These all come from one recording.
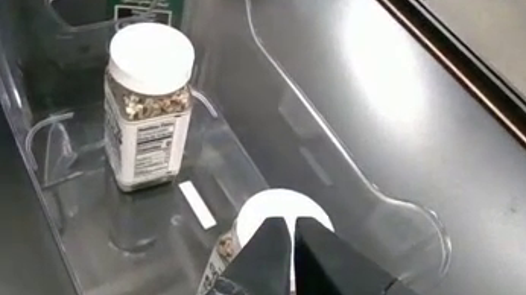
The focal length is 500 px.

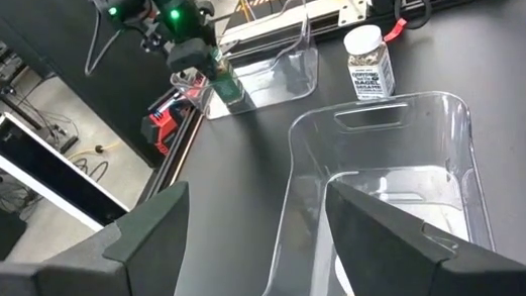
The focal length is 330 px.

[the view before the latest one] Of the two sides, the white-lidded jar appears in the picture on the left.
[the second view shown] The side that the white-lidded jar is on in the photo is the right.
